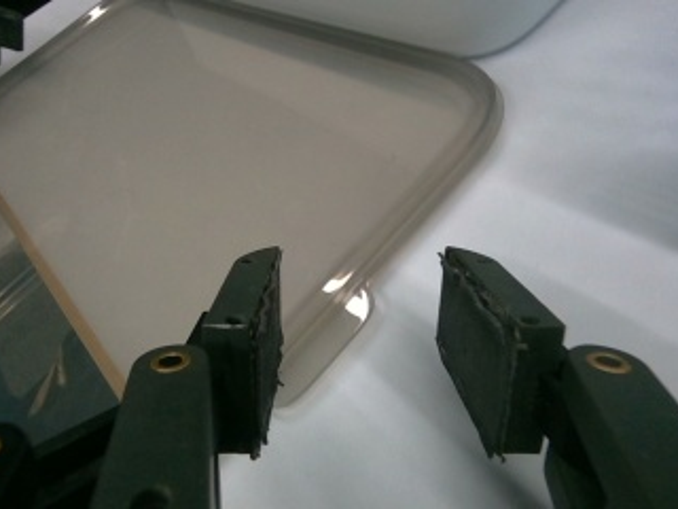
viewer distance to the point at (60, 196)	0.215 m.
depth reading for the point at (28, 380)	0.157 m.
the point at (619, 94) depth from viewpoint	0.157 m.
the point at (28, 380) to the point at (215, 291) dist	0.074 m.
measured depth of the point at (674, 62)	0.158 m.
